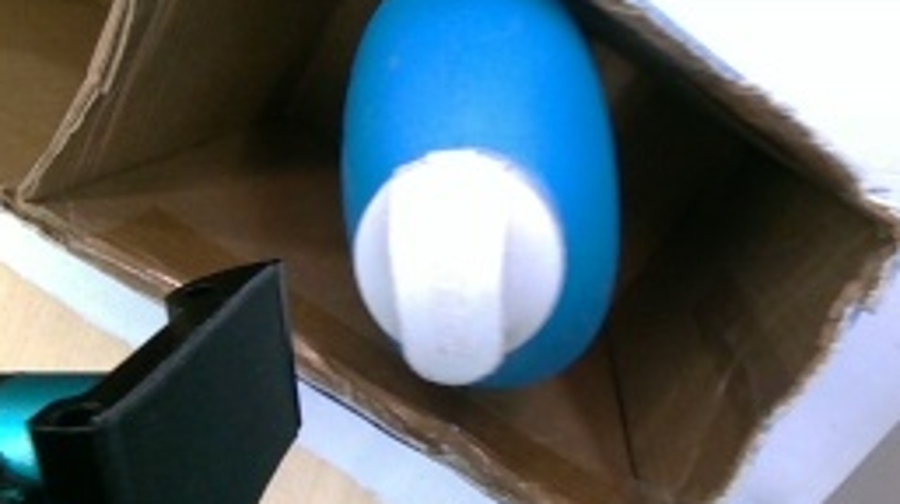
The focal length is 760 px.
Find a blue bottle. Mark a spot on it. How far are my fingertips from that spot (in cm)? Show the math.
Where the fingertips would meet: at (607, 334), depth: about 11.4 cm
Blue bottle: at (478, 180), depth: about 11.1 cm
Forward = object depth - fingertip depth = 11.1 - 11.4 = -0.3 cm
Right of the fingertips: about -1.9 cm
Down from the fingertips: about -2.3 cm
Total distance = sqrt(forward^2 + right^2 + down^2) = sqrt((-0.3)^2 + (-1.9)^2 + (-2.3)^2) = 3.0 cm
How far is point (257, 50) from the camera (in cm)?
21.8
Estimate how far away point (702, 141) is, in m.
0.297
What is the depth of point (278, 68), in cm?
24.8
